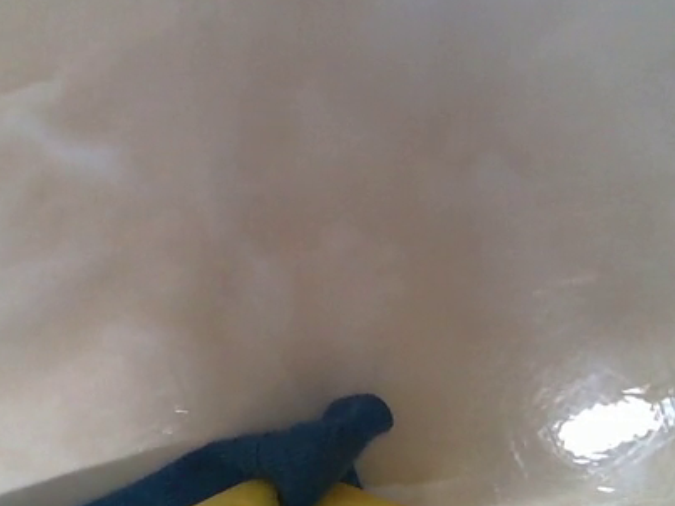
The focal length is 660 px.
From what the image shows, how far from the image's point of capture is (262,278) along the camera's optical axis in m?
0.09

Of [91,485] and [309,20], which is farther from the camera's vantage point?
[91,485]

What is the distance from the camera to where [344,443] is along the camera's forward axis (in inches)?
3.47

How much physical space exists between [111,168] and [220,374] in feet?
0.10

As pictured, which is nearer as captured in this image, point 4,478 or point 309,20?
point 309,20

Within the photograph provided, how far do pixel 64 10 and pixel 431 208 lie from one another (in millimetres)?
49

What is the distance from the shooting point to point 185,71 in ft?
0.25

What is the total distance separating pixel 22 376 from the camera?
0.298 feet

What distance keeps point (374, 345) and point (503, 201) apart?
25 mm

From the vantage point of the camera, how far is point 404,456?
92 millimetres

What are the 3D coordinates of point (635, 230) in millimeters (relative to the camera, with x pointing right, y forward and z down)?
(35, 81, -3)

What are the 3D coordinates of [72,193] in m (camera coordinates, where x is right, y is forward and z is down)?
(-0.034, 0.082, -0.008)

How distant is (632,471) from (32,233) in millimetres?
86

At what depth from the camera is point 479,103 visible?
0.08 m

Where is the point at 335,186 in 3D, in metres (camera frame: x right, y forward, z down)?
(0.000, 0.081, -0.008)

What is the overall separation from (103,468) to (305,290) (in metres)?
0.04

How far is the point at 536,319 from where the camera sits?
85mm

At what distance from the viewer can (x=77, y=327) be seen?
0.289 ft

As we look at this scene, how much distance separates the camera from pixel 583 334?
8.5 cm
